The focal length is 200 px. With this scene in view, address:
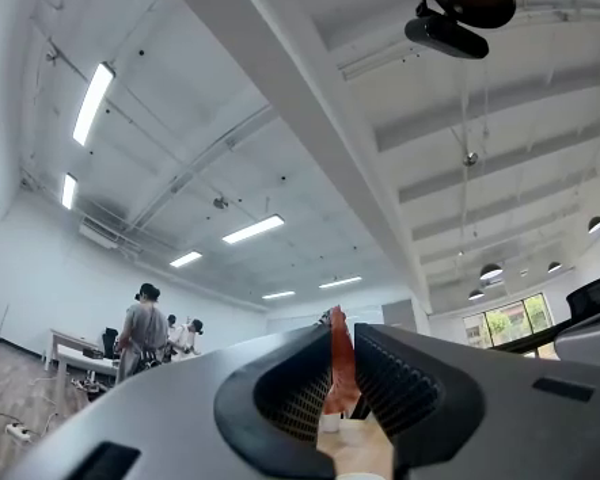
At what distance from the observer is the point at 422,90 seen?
1.905 m

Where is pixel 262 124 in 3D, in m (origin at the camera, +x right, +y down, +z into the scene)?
(-0.505, -1.424, 2.350)

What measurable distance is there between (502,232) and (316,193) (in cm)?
562.3

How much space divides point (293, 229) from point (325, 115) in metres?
3.837

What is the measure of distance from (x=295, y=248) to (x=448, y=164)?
412.8cm

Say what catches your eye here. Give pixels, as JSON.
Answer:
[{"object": "light wood bench", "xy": [371, 446]}]

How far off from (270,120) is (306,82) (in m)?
1.671

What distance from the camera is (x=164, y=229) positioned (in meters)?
4.856

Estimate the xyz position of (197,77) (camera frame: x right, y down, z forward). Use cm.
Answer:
(-124.9, -178.7, 188.6)

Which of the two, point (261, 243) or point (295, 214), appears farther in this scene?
point (261, 243)

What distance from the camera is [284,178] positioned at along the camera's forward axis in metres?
3.421

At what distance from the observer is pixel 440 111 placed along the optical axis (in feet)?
6.858

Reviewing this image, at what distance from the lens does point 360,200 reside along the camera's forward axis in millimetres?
1530

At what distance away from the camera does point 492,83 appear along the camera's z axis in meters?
1.526

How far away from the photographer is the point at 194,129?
248.1cm

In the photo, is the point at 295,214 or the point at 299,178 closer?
the point at 299,178

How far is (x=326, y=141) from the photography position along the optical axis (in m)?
1.107

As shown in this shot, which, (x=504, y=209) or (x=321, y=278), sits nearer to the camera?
(x=504, y=209)
